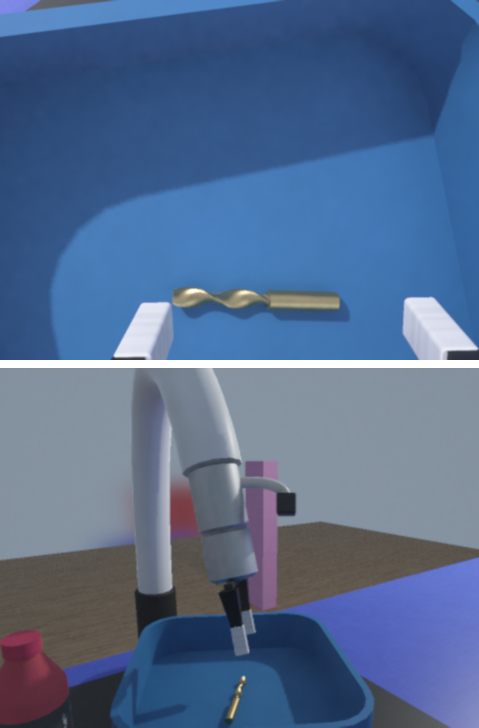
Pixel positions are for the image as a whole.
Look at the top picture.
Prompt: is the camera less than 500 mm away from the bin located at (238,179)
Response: yes

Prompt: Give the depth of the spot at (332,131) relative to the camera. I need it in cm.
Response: 23.5

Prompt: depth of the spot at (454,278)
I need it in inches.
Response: 9.7

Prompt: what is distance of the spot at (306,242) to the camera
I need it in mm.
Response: 232

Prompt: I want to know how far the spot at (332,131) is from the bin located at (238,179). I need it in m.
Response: 0.057

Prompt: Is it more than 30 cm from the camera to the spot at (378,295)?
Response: no

